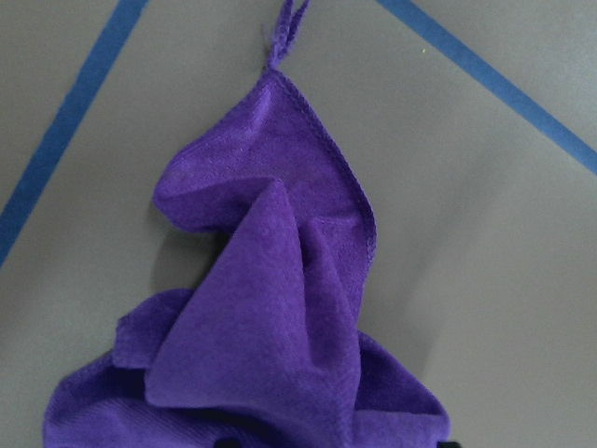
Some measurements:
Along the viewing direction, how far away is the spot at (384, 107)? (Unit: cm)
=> Approx. 21.2 cm.
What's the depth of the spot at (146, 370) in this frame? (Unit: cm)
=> Approx. 15.2 cm.
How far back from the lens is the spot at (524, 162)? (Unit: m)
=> Approx. 0.235 m.
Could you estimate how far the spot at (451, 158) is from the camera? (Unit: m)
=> Approx. 0.225 m.
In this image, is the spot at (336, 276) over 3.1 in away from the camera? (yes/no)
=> Yes.
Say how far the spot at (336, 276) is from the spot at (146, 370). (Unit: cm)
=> Approx. 7.6 cm.
